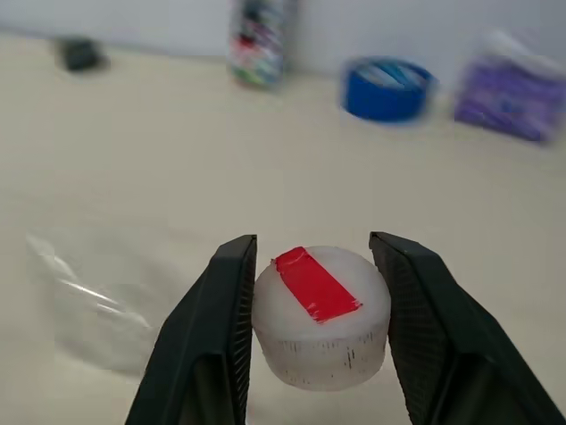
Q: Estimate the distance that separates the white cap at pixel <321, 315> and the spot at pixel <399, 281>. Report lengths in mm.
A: 20 millimetres.
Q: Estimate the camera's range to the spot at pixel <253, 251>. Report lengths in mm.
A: 93 millimetres.
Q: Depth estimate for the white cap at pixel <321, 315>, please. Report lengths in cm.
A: 7.5 centimetres.
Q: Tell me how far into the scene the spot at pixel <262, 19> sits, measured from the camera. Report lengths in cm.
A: 49.5 centimetres.
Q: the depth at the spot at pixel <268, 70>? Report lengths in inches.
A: 20.6 inches.
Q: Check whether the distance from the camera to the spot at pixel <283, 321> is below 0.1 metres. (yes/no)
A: Yes.
